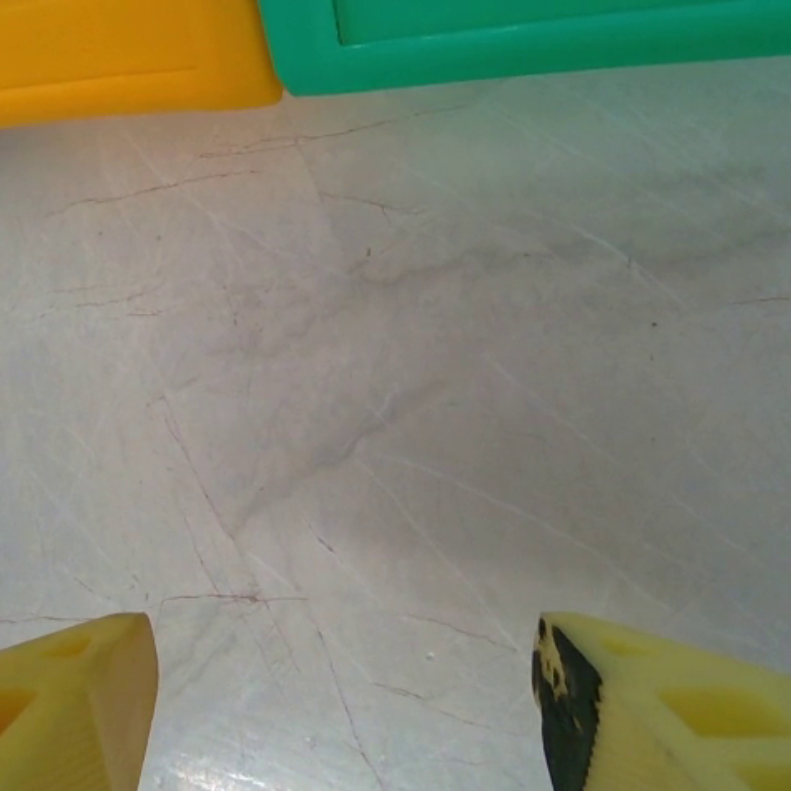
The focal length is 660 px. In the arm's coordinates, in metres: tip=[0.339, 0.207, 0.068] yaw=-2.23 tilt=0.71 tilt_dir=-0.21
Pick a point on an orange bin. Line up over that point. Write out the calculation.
Orange bin: pixel (60, 57)
Going straight down, the gripper lands at: (429, 599)
Offset right in the picture: about -0.078 m
Offset up in the picture: about 0.128 m
Picture right, in the arm's axes = (cos(yaw), sin(yaw)) = (cos(-2.23), sin(-2.23)) = (-0.612, -0.790)
Picture up, in the arm's axes = (-sin(yaw), cos(yaw)) = (0.790, -0.612)
Move = offset right * picture right + offset up * picture up = -0.078 * (-0.612, -0.790) + 0.128 * (0.790, -0.612) = (0.149, -0.017) m
Goal = tip + move = (0.339, 0.207) + (0.149, -0.017) = (0.488, 0.190) m
Distance to move = sqrt(0.149^2 + (-0.017)^2) = 0.150 m
Already lined up (within 0.02 m)? 0.150 >= 0.02, so no
